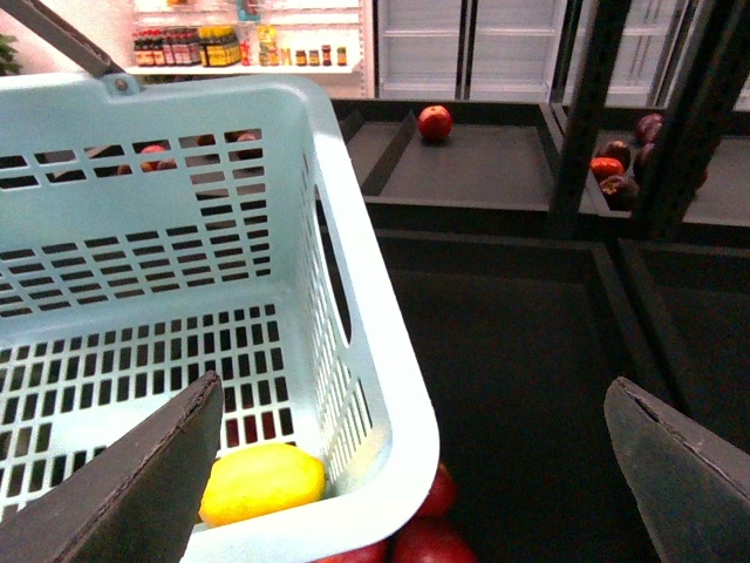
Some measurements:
From the fingertips, how far forward (along the gripper axis) is the lemon at (x=263, y=480)? I need it in centimeters.
Answer:
Roughly 11.3 centimetres.
For alignment with the lemon at (x=263, y=480), is a rightward move of the end effector required? Yes or no?
Answer:
No.
